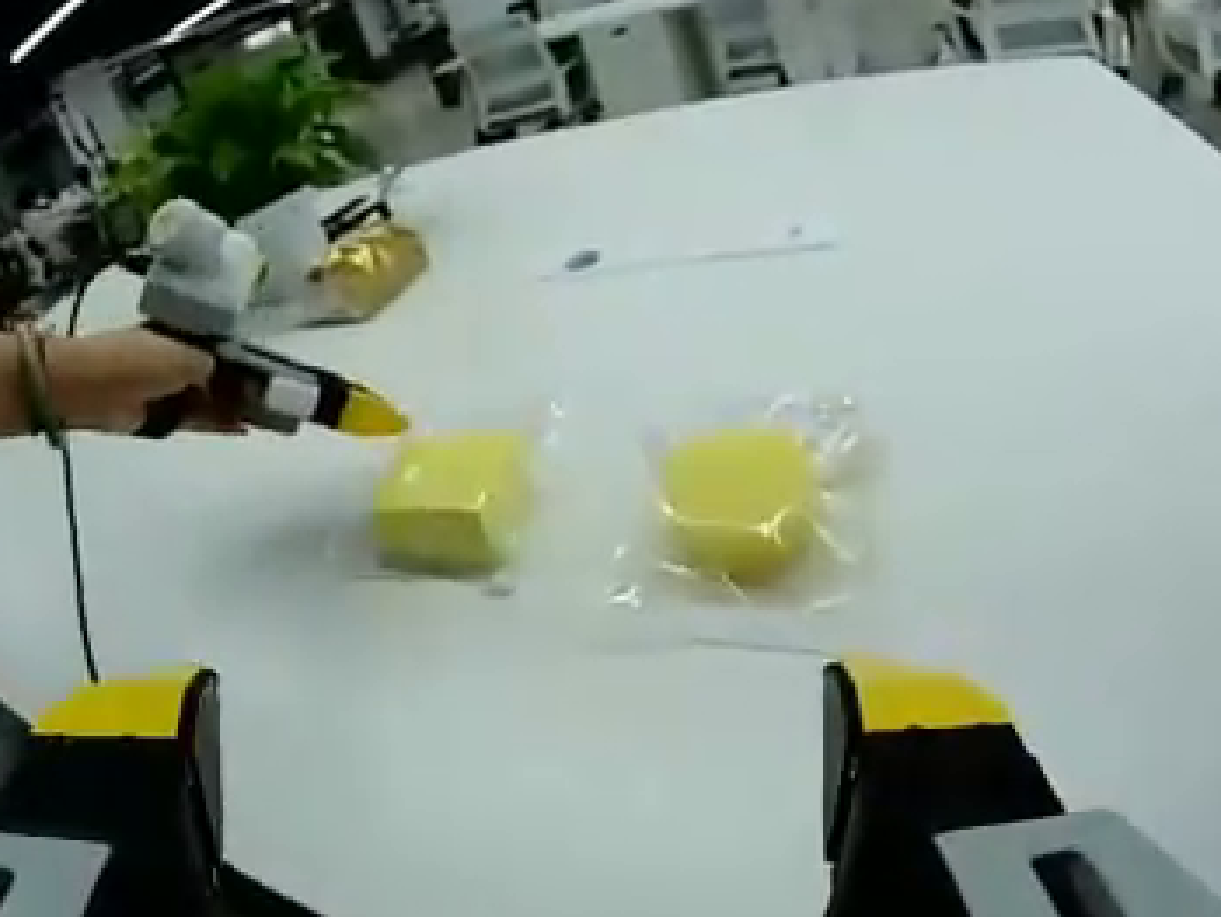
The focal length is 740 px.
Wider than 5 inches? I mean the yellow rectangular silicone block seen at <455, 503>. No
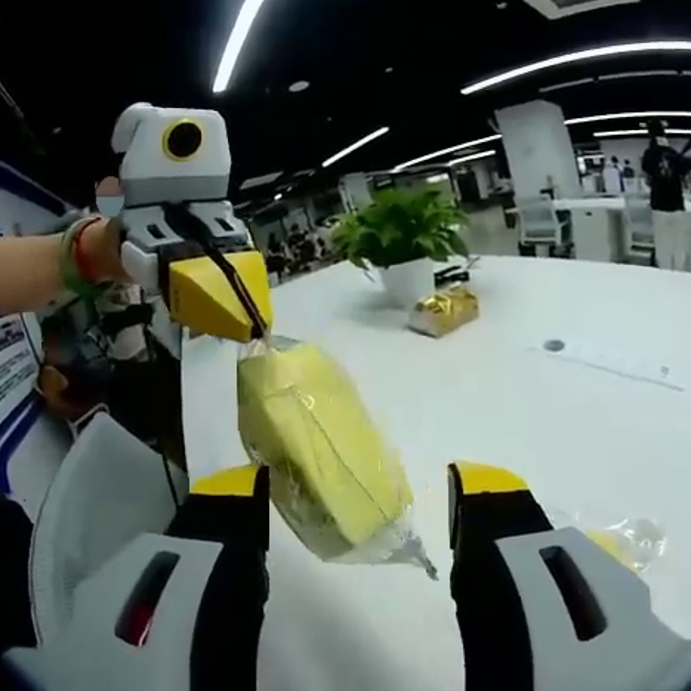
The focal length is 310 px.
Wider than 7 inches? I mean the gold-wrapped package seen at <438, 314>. No
